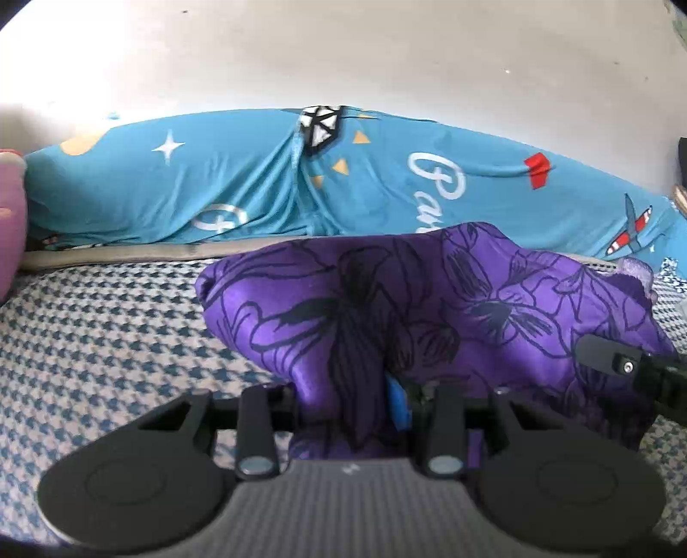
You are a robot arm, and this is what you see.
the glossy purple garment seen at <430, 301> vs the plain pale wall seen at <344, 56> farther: plain pale wall
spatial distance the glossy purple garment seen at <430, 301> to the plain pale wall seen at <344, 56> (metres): 0.40
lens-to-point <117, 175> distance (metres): 0.34
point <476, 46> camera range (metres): 0.36
